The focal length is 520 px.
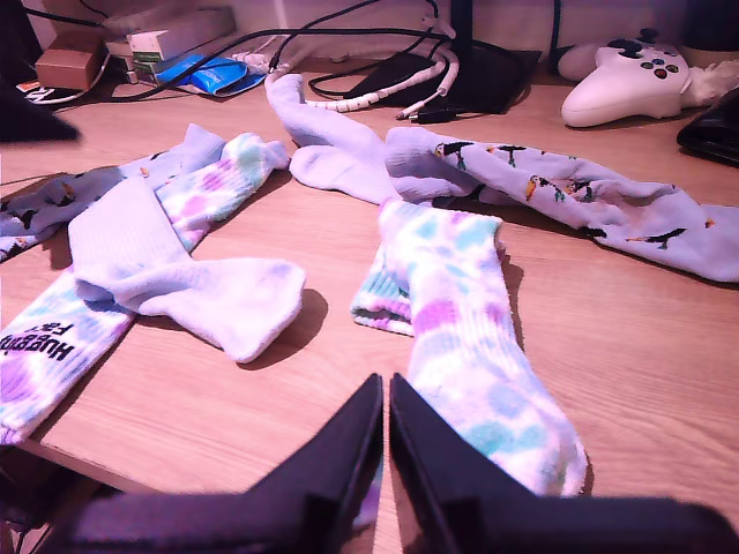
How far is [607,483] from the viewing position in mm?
211

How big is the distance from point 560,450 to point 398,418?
11.2 centimetres

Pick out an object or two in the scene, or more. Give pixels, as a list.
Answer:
- tie-dye sock (462, 335)

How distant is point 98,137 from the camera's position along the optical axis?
0.569 metres

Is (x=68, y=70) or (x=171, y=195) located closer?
(x=171, y=195)

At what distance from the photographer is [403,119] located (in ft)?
1.745

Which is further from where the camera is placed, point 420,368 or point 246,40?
point 246,40

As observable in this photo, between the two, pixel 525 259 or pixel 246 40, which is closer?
pixel 525 259

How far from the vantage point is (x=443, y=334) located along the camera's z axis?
0.779 ft

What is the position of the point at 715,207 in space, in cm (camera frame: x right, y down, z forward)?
(21.7, -4.7, 33.7)

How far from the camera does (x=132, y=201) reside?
1.267ft

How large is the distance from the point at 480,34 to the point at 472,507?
26.99 inches

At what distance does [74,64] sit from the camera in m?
0.638

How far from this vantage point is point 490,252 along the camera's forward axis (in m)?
0.278

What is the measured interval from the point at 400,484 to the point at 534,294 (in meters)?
0.217

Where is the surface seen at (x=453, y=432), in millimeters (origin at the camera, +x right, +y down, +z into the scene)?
(14, 29, 98)

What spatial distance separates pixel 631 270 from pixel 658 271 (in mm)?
15

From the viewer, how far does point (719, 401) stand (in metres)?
0.235
